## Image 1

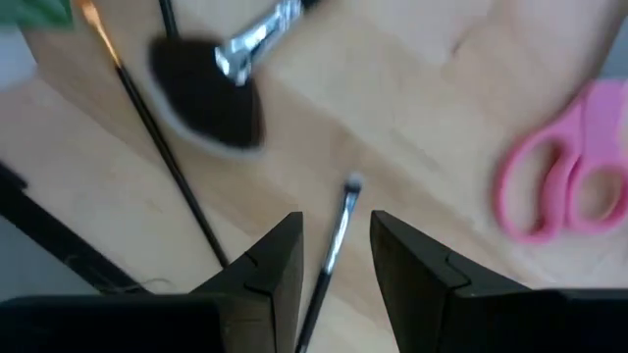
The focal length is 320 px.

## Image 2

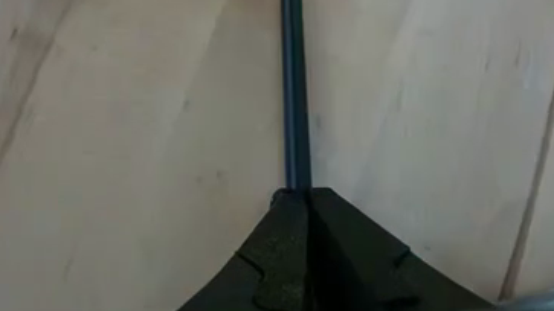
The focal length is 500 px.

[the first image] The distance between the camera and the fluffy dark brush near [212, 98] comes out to 16.7 cm.
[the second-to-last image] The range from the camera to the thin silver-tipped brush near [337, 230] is 18.3 cm.
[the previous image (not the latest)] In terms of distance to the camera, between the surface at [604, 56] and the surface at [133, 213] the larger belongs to the surface at [133, 213].
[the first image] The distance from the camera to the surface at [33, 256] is 19.9 cm.
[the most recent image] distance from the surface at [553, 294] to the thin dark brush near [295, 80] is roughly 7.9 cm
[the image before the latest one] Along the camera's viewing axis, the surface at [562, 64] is 15.6 cm out.
